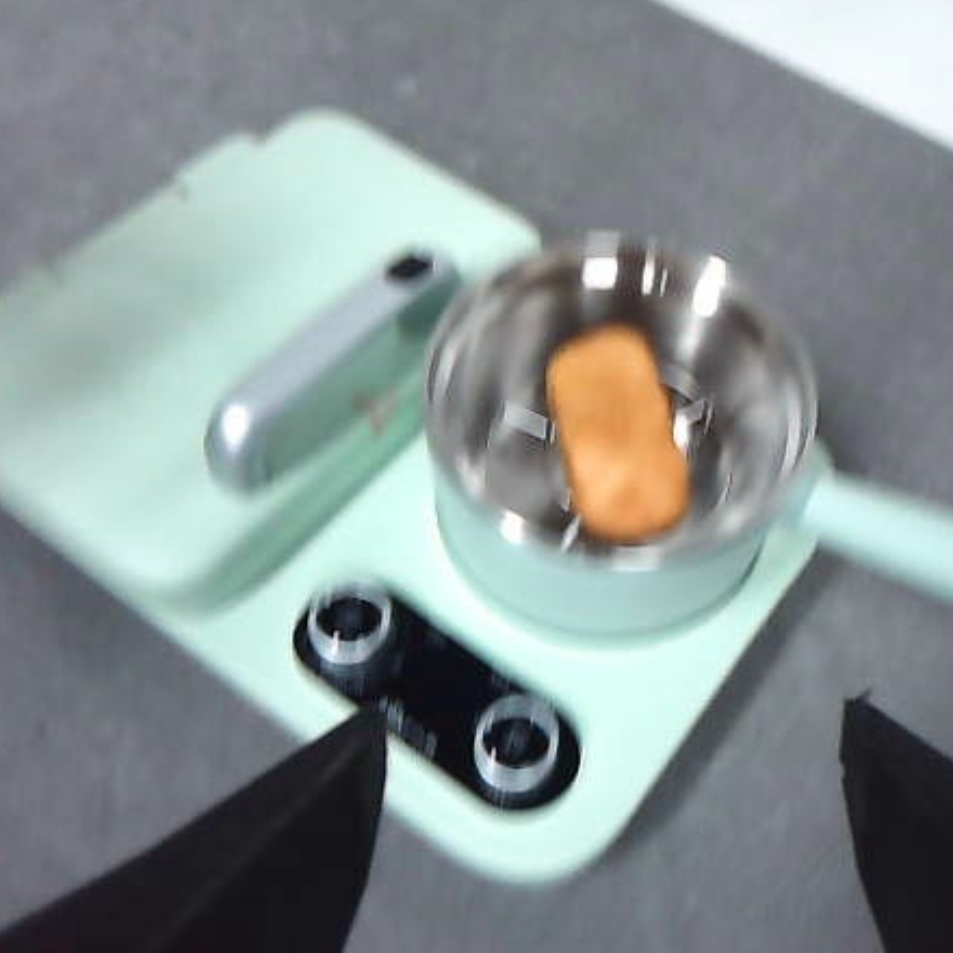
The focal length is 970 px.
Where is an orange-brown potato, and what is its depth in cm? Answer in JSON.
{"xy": [607, 397], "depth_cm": 38.8}
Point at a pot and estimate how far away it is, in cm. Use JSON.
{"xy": [737, 380], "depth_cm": 42.1}
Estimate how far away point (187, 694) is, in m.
0.451
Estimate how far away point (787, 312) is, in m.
0.599
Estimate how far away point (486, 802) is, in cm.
38.3
